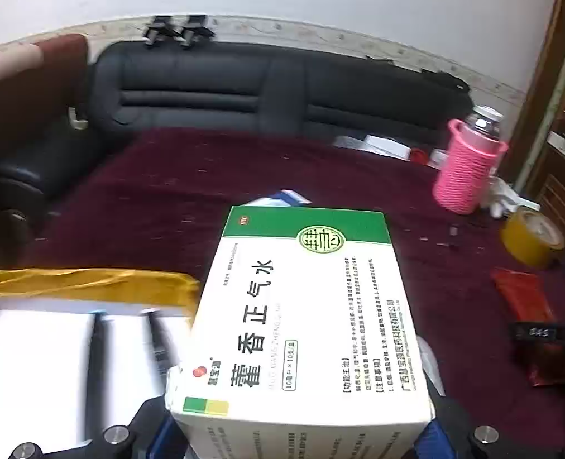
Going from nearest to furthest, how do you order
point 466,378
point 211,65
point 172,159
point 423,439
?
point 423,439, point 466,378, point 172,159, point 211,65

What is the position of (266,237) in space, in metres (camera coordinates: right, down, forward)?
(-0.006, 0.003, 0.129)

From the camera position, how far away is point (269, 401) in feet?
0.25

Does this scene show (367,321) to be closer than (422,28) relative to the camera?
Yes

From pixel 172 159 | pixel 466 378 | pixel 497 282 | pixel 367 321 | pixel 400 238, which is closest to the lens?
pixel 367 321

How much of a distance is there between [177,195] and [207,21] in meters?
1.37

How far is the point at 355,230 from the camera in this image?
0.13 metres

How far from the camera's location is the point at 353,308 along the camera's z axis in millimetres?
102

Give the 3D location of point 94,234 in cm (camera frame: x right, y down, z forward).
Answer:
(-21.9, 0.0, 35.8)

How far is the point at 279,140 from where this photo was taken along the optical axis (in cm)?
65.1

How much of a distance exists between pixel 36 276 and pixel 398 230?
43.1 cm

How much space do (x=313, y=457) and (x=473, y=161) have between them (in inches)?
20.31

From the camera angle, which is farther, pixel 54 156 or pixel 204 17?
pixel 204 17

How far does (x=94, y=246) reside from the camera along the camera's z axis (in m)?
0.34

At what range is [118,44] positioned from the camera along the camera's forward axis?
1.31m

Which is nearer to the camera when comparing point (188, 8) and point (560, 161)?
point (560, 161)

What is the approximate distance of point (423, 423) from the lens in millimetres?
72

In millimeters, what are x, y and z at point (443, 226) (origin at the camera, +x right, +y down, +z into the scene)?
(244, -9, 485)

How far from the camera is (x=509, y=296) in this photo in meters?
0.35

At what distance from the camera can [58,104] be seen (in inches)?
49.62

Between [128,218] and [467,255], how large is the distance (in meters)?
0.45

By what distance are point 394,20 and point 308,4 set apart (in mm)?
419

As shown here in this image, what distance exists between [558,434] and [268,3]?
1749 millimetres
